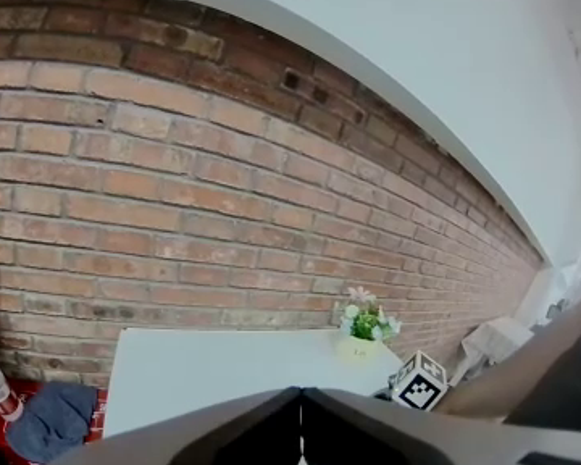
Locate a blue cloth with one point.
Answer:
(55,414)

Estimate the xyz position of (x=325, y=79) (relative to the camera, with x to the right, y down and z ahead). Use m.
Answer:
(0.079, -0.358, 0.536)

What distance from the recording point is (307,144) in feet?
1.864

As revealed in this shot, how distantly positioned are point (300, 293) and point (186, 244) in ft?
1.137

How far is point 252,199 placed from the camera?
0.553 m

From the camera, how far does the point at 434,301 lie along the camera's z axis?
1.062 meters

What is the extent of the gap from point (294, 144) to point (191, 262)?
1.169ft

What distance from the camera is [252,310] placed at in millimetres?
637

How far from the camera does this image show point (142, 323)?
514mm

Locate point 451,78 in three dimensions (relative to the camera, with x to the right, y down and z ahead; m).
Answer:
(0.390, -0.395, 0.506)

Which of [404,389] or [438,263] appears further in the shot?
[438,263]

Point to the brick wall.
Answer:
(178, 152)

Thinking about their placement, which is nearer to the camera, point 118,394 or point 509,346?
point 118,394

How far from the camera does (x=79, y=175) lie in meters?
0.388

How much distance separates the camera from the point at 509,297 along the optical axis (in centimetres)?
173.6

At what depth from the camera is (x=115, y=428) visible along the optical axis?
0.263m

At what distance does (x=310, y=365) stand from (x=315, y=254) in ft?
0.997

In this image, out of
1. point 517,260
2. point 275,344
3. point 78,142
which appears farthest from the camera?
point 517,260

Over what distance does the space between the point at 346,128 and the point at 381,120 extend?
122mm
